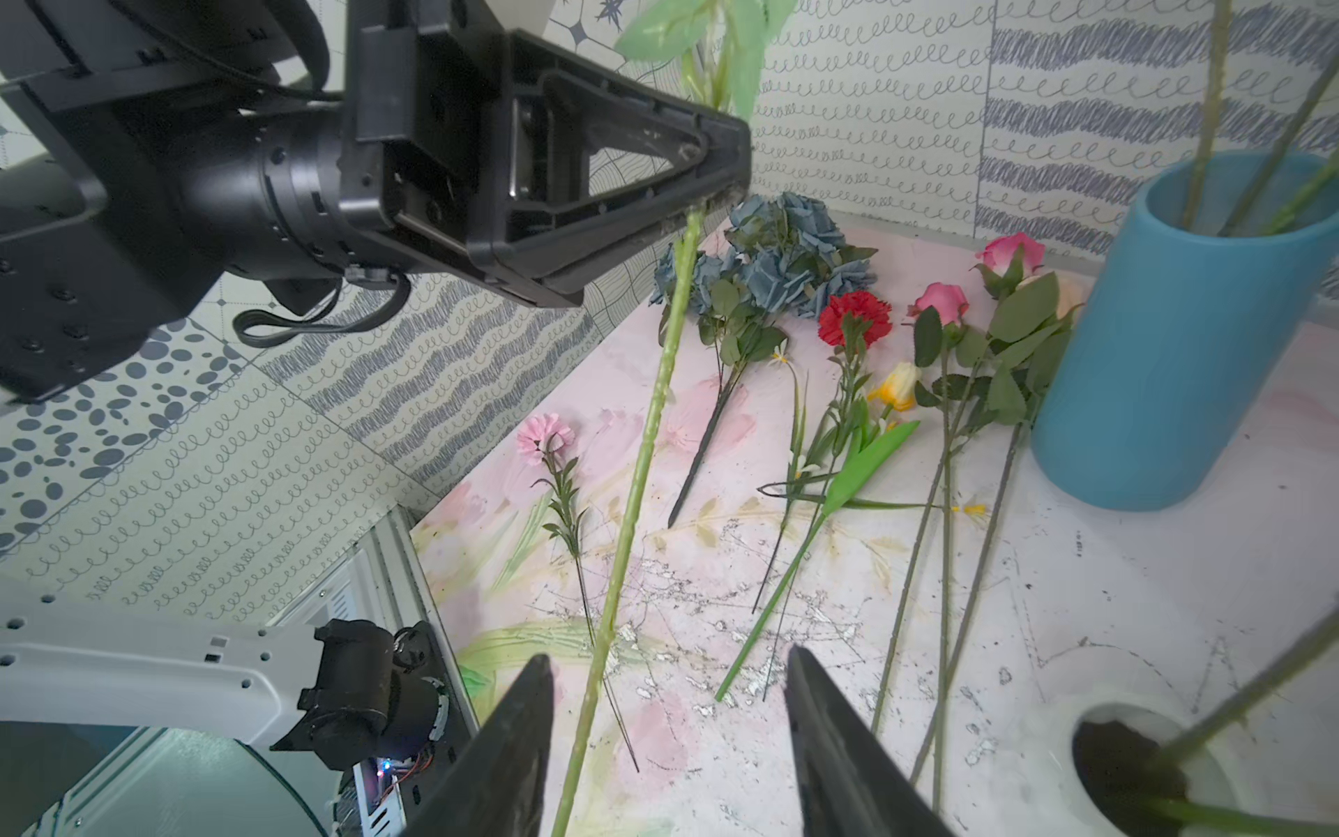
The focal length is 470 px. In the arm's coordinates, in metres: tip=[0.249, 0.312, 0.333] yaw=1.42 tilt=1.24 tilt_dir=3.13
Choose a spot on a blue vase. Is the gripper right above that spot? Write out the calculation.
Blue vase: at (1197, 303)
Where the gripper would land: (837, 818)
Offset right in the picture ≈ 0.228 m
Offset up in the picture ≈ 0.164 m
Picture right, in the arm's axes = (cos(yaw), sin(yaw)) = (cos(1.42), sin(1.42)) = (0.150, 0.989)
Picture up, in the arm's axes = (-sin(yaw), cos(yaw)) = (-0.989, 0.150)
Move = offset right × picture right + offset up × picture up = 0.228 × (0.150, 0.989) + 0.164 × (-0.989, 0.150) = (-0.128, 0.250) m
Goal = tip + move = (0.249, 0.312) + (-0.128, 0.250) = (0.121, 0.562) m
Distance to move = √((-0.128)² + 0.250²) = 0.281 m
Lined up (within 0.02 m)? 0.281 ≥ 0.02, so no
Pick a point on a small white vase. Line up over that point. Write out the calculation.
Small white vase: at (1043, 800)
Where the gripper would land: (837, 818)
Offset right in the picture ≈ 0.091 m
Offset up in the picture ≈ -0.006 m (measured in the arm's xy plane; from this camera angle, the point appears above the landing spot)
Picture right, in the arm's axes = (cos(yaw), sin(yaw)) = (cos(1.42), sin(1.42)) = (0.150, 0.989)
Picture up, in the arm's axes = (-sin(yaw), cos(yaw)) = (-0.989, 0.150)
Move = offset right × picture right + offset up × picture up = 0.091 × (0.150, 0.989) + (-0.006) × (-0.989, 0.150) = (0.020, 0.089) m
Goal = tip + move = (0.249, 0.312) + (0.020, 0.089) = (0.269, 0.401) m
Distance to move = √(0.020² + 0.089²) = 0.091 m
Lined up already (within 0.02 m)? 0.091 ≥ 0.02, so no
